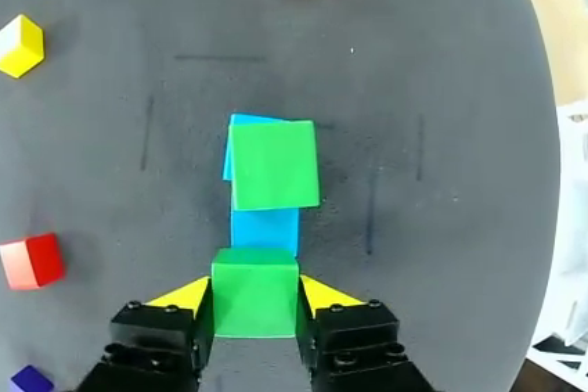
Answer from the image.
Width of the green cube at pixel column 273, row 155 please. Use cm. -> Approx. 3 cm
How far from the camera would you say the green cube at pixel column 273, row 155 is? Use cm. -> Approx. 10 cm
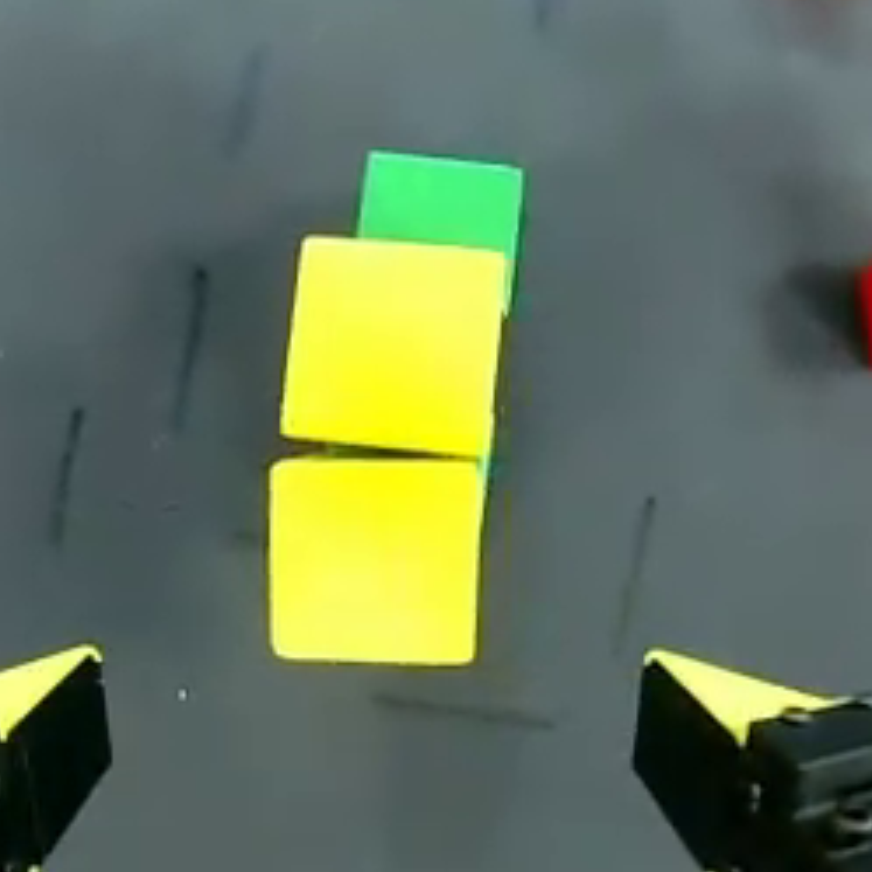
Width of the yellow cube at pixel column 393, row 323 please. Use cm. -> Approx. 3 cm
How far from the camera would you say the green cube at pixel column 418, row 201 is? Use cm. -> Approx. 14 cm
